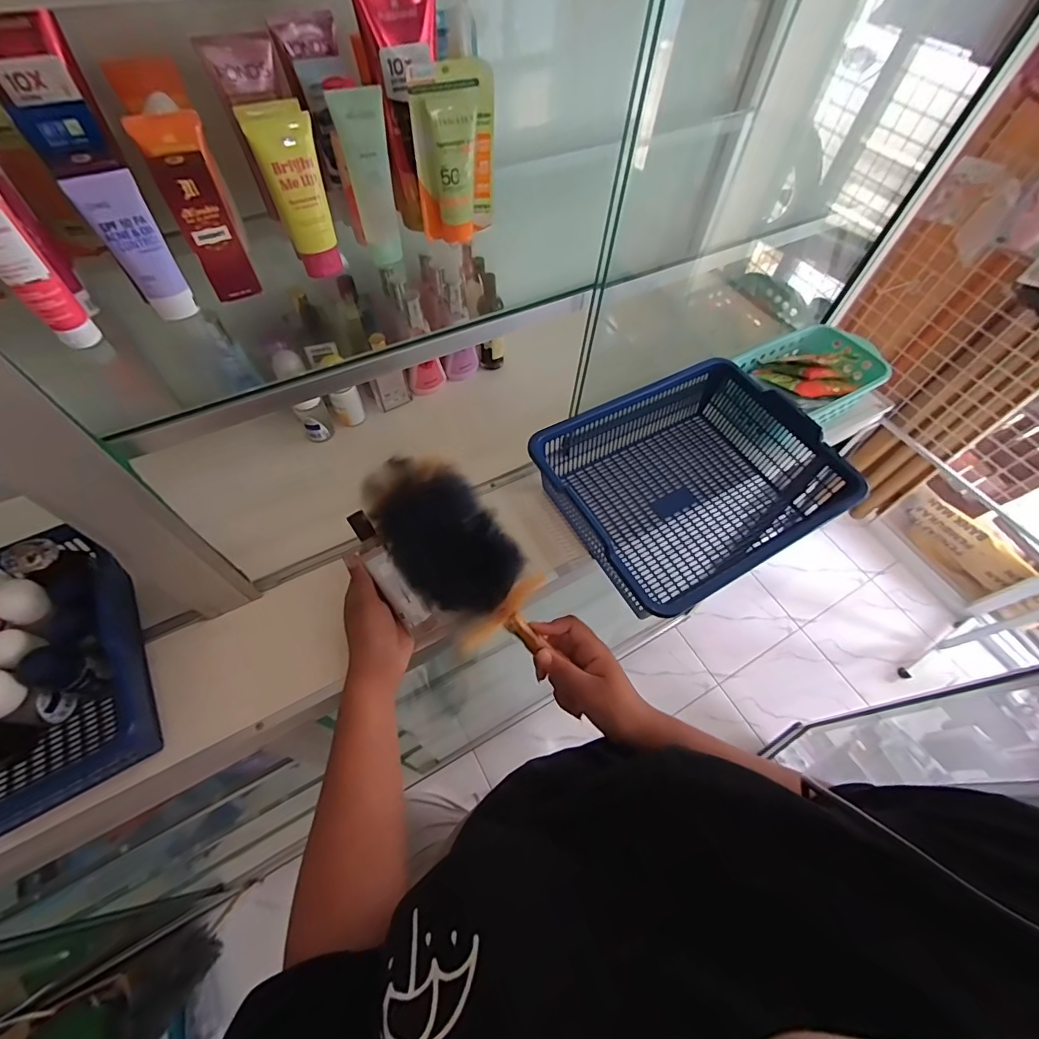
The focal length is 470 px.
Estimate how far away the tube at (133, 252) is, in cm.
38.8
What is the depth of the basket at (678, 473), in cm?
60.9
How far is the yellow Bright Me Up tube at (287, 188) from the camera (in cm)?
43.1
